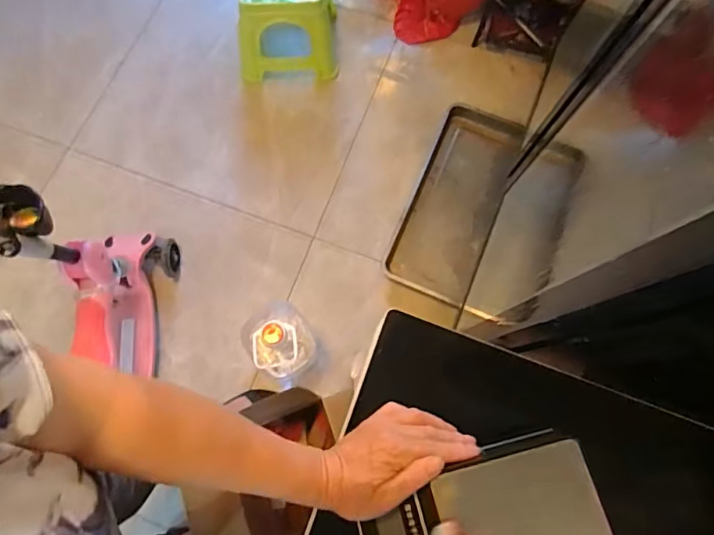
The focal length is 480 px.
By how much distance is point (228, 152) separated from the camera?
1.413m

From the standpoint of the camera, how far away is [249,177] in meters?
1.392

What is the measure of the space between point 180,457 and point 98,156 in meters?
1.305

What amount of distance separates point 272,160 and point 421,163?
441 mm

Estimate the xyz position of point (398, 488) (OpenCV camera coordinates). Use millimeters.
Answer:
(35, 190, 428)

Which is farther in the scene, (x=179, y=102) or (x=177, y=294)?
(x=179, y=102)

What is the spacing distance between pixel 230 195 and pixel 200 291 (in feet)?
0.971

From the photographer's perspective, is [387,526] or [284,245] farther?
[284,245]

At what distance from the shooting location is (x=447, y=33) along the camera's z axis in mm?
1479

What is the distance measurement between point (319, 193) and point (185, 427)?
1.076m

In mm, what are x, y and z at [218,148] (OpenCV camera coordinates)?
(-426, -366, 1415)

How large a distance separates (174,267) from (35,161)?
0.563 meters

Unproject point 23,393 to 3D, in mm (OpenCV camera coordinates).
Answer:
(-190, 71, 267)

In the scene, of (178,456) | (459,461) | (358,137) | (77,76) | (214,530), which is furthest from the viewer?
(77,76)

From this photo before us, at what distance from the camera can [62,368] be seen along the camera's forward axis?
0.978 ft

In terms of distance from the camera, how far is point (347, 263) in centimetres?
130.5

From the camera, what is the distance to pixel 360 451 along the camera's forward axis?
44.0cm

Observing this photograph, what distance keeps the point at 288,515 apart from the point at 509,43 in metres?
1.397

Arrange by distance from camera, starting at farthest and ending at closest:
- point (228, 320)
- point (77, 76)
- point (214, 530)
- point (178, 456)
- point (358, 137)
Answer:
point (77, 76), point (358, 137), point (228, 320), point (214, 530), point (178, 456)

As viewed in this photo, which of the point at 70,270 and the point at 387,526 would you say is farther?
the point at 70,270

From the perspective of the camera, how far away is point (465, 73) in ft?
4.918

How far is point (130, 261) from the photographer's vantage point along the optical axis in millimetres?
1211

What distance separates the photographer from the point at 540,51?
139.7cm
